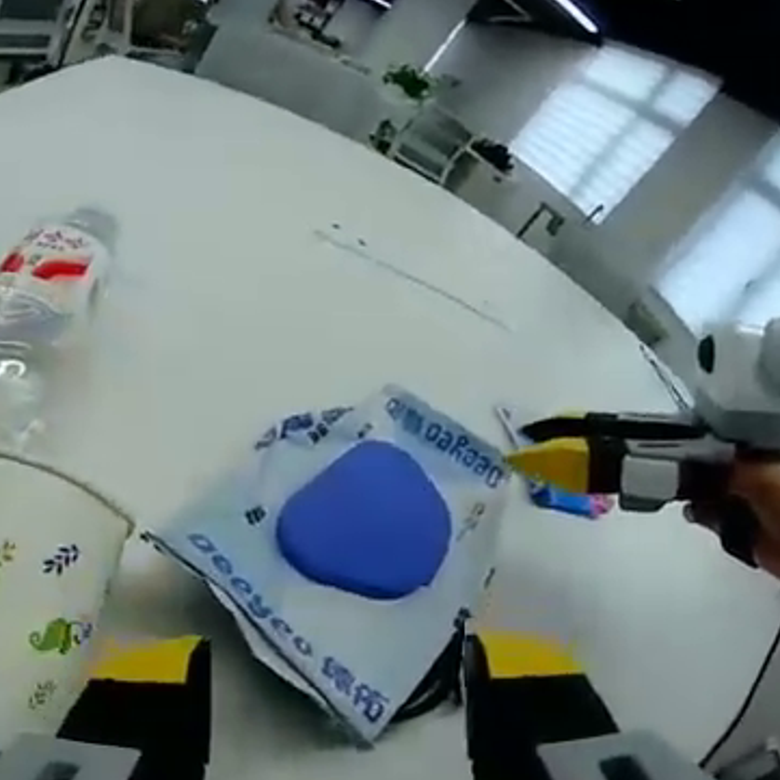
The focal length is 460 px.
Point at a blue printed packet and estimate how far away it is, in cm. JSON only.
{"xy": [357, 651], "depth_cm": 15.6}
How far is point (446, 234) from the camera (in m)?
0.688
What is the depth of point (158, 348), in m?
0.238
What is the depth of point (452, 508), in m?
0.250
